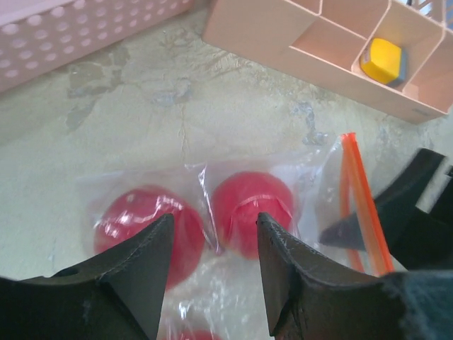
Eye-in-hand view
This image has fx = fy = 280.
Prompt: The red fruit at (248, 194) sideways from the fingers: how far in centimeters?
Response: right 2.2 cm

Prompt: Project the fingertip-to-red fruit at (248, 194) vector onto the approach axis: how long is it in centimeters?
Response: about 4.8 cm

